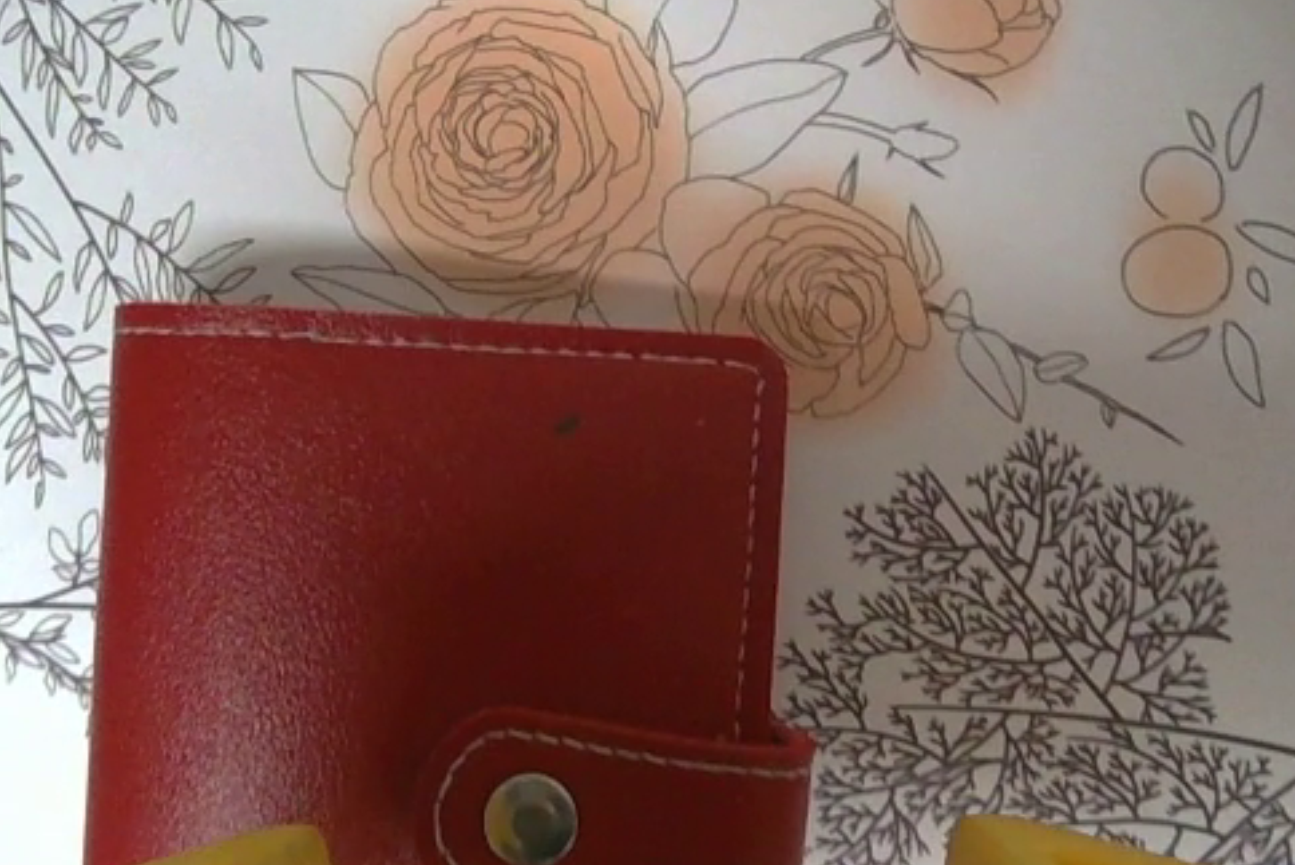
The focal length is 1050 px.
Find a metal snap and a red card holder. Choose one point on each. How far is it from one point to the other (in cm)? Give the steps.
Metal snap: at (531, 807), depth ≈ 10.7 cm
Red card holder: at (442, 571), depth ≈ 11.1 cm
Gap across the image ≈ 2.6 cm
Depth gap = 11.1 − 10.7 = 0.4 cm
Distance = √(gap across the image² + depth gap²) = √(2.6² + 0.4²) = 2.6 cm
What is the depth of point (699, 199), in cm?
12.6
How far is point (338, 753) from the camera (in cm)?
11.1
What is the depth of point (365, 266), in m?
0.129
